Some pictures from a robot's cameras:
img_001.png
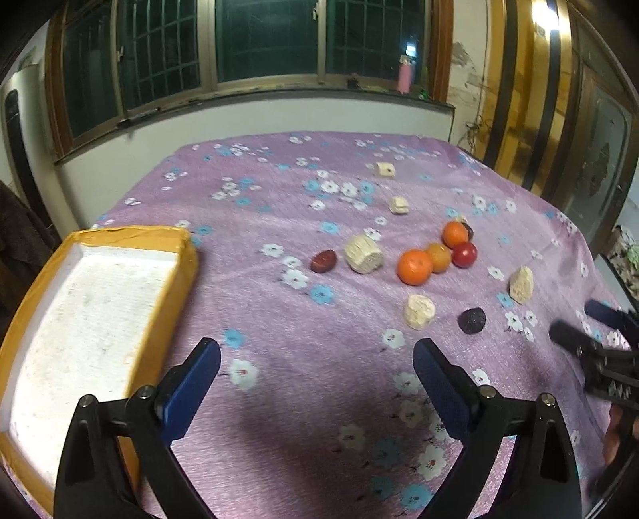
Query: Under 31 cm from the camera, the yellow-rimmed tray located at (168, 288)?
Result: yes
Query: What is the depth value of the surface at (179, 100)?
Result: around 96.9 cm
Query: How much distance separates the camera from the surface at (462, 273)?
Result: around 23.1 cm
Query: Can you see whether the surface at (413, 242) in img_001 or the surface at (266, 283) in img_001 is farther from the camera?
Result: the surface at (413, 242) in img_001
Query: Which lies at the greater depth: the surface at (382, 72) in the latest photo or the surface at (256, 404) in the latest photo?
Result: the surface at (382, 72) in the latest photo
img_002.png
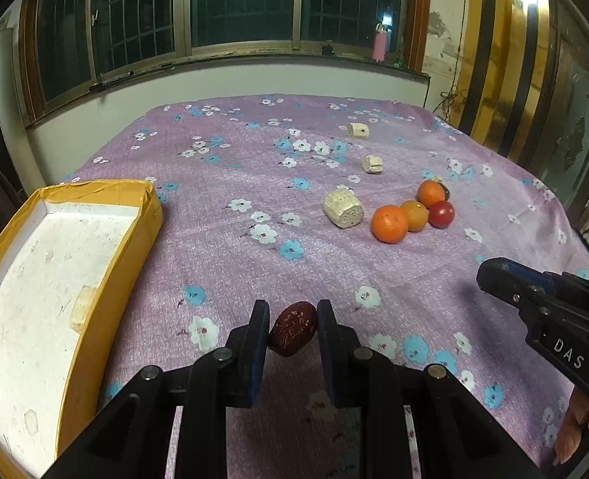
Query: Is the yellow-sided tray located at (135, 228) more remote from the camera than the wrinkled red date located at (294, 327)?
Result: yes
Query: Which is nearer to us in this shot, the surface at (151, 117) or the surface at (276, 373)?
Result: the surface at (276, 373)
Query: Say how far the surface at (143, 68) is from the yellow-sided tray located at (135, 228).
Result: around 139.5 cm
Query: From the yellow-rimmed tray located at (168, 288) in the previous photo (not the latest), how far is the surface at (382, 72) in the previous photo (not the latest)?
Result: around 151.5 cm
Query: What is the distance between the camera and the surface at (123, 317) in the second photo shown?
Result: around 14.3 cm
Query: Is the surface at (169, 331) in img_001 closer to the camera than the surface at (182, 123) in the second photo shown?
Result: yes
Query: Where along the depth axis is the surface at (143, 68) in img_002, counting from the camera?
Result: around 92.1 cm
